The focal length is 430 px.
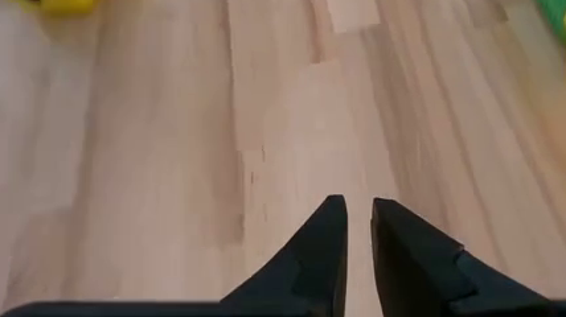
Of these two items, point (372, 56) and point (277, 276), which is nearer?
point (277, 276)

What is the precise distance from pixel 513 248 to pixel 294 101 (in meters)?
0.190

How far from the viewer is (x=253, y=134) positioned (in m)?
0.343

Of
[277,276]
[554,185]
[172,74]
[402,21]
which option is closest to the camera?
[277,276]

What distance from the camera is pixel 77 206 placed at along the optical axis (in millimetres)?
356

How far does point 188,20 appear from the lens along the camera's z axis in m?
0.423

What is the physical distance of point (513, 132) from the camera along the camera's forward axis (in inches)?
11.28

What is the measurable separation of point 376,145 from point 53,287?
0.832 feet

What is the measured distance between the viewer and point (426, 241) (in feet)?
0.257

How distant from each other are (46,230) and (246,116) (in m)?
0.177

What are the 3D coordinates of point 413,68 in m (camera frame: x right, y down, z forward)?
(0.103, -0.072, 0.331)

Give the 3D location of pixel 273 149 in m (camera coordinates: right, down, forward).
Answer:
(-0.007, -0.007, 0.332)

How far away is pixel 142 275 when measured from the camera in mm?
315

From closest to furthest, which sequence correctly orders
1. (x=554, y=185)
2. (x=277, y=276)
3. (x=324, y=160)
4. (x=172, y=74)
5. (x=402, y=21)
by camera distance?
(x=277, y=276) < (x=554, y=185) < (x=324, y=160) < (x=402, y=21) < (x=172, y=74)

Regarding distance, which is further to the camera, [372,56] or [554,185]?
[372,56]

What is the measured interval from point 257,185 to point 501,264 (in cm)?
17.2

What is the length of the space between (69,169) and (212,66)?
14.6 cm

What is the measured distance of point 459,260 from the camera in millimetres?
70

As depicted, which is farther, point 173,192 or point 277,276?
point 173,192

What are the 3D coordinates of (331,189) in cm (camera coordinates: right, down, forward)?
(3.5, 2.2, 30.5)

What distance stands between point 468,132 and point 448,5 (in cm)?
12.4

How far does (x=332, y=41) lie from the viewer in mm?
364

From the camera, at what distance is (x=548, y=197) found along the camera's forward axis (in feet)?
0.860
